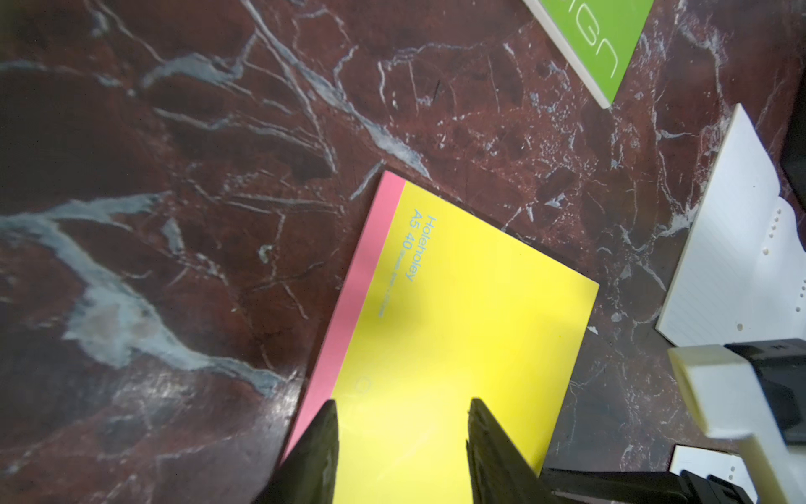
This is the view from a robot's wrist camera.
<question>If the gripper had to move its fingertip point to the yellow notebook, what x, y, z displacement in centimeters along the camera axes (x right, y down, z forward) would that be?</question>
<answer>[3.0, -1.7, 4.9]</answer>
